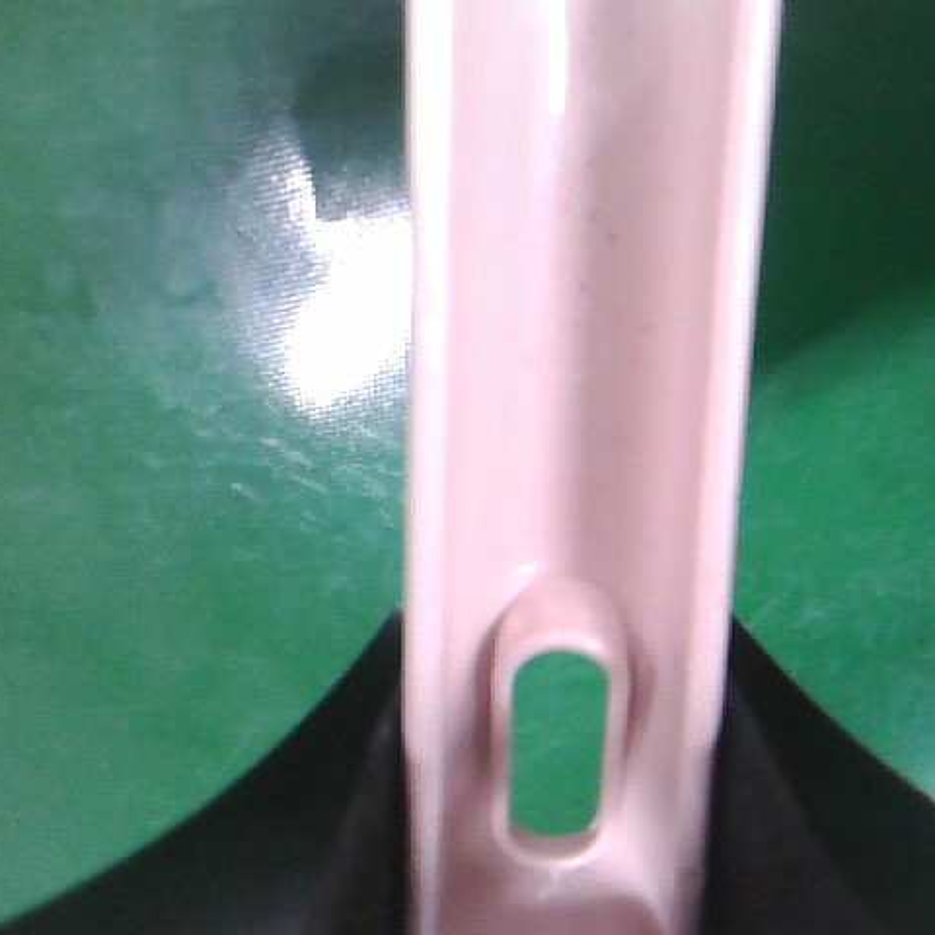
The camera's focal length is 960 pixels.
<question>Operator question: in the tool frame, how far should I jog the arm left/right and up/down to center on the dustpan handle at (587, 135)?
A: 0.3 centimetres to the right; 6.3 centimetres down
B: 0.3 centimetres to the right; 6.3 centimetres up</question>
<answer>B</answer>
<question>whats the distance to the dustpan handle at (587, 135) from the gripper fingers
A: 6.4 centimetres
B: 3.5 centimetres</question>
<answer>A</answer>
